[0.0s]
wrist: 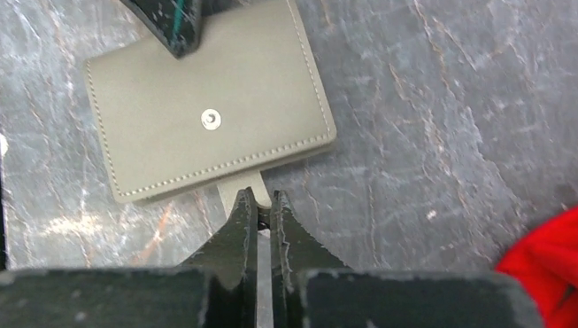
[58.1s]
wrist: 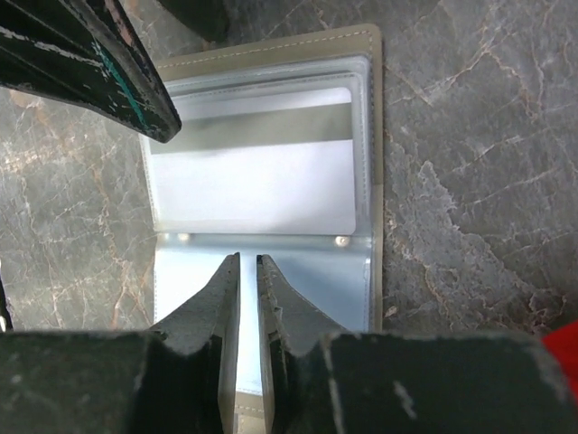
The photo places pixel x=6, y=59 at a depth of 10.8 centimeters.
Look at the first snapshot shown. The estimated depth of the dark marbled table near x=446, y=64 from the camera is 20.6 centimeters.
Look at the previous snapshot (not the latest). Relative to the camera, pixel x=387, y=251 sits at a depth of 20.8 centimeters.
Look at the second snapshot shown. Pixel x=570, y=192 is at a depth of 14.1 centimeters.
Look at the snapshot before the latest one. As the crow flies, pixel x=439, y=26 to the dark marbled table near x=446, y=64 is 2.1 centimeters.
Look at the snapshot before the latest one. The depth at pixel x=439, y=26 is 20.5 centimeters.
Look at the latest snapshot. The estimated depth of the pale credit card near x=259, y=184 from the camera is 16.2 centimeters.
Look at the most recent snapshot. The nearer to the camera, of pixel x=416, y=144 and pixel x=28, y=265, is pixel x=416, y=144.
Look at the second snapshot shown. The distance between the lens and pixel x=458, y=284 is 15.4 centimeters.
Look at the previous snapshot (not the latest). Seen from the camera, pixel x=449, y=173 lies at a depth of 20.9 centimeters.
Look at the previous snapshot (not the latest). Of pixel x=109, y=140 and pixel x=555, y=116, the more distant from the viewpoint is pixel x=555, y=116.
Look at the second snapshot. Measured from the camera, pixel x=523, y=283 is 14.8 centimeters away.
